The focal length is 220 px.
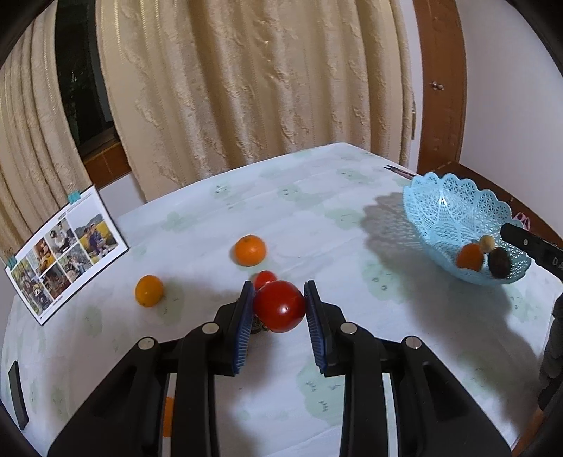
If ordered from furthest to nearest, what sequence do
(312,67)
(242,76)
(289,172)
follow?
1. (312,67)
2. (242,76)
3. (289,172)

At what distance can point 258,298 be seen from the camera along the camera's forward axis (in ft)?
0.36

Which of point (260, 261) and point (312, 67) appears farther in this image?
point (312, 67)

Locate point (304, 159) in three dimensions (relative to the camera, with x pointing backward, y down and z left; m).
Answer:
(-0.491, -0.171, -0.059)

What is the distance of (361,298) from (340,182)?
248 millimetres

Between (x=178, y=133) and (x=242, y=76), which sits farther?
(x=242, y=76)

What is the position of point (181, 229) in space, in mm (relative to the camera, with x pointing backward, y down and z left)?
(-353, -5, 171)

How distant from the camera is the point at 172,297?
24.2cm

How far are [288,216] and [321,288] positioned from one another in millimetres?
142

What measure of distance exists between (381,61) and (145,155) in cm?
95.2

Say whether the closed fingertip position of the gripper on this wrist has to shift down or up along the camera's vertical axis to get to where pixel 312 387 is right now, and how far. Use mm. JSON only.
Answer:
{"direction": "down", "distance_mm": 97}

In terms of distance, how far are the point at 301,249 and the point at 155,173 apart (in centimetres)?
55.7

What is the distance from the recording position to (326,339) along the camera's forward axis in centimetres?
7.1

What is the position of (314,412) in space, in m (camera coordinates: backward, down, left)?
(-0.129, 0.147, -0.028)

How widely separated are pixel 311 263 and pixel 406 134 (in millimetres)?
948

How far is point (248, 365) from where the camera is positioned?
0.17 m

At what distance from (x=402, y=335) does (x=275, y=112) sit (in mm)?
674

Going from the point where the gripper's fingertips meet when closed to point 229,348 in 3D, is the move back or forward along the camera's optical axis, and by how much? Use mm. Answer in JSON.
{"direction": "back", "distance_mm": 61}

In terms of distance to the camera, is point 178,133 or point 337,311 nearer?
point 337,311

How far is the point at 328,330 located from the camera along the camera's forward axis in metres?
0.07

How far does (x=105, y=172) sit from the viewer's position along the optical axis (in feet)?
1.74

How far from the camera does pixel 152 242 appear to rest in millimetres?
336

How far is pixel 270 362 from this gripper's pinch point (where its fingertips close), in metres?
0.09

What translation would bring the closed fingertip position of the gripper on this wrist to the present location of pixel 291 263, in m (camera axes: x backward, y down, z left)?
(-0.129, 0.004, -0.016)

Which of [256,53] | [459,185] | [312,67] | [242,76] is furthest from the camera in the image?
[312,67]

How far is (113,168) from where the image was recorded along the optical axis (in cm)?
54.2

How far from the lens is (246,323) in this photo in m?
0.09
